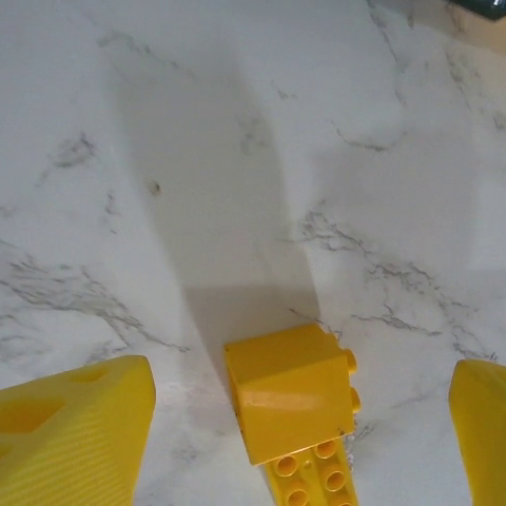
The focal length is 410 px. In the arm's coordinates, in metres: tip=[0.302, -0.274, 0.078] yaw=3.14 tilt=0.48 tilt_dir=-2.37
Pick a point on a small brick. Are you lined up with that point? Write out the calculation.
Small brick: pixel (278, 395)
Spot straight below the gripper: (241, 297)
Gap right in the picture: about 0.005 m
Gap up in the picture: about -0.025 m
Picture right, in the arm's axes = (cos(yaw), sin(yaw)) = (cos(3.14), sin(3.14)) = (-1.000, 0.002)
Picture up, in the arm's axes = (-sin(yaw), cos(yaw)) = (-0.002, -1.000)
Move = gap right * picture right + gap up * picture up = 0.005 * (-1.000, 0.002) + (-0.025) * (-0.002, -1.000) = (-0.005, 0.025) m
New position = tip + move = (0.302, -0.274) + (-0.005, 0.025) = (0.297, -0.249) m
Length of the move = sqrt((-0.005)^2 + 0.025^2) = 0.025 m
Lined up (within 0.02 m)? 0.025 >= 0.02, so no
